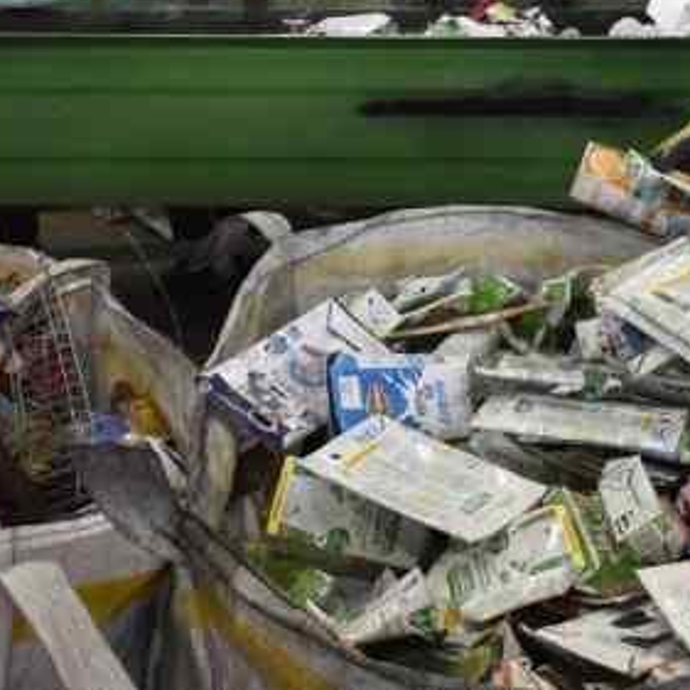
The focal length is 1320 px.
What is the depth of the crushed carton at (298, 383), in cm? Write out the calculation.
Endpoints: (239, 414), (373, 331)
Real size ≈ 18.0 cm
Apparent size = √((373 - 239)² + (414 - 331)²) = 158 px
Depth = focal length × real size / apparent size = 1320 × 18.0 / 158 = 150.4 cm
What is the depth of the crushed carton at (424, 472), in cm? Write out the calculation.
Endpoints: (302, 460), (547, 492)
Real size ≈ 25.1 cm
Apparent size = √((547 - 302)² + (492 - 460)²) = 247 px
Depth = focal length × real size / apparent size = 1320 × 25.1 / 247 = 134.1 cm
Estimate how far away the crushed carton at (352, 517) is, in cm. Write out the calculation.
Endpoints: (273, 488), (420, 562)
Real size ≈ 16.8 cm
Apparent size = √((420 - 273)² + (562 - 488)²) = 165 px
Depth = focal length × real size / apparent size = 1320 × 16.8 / 165 = 134.4 cm
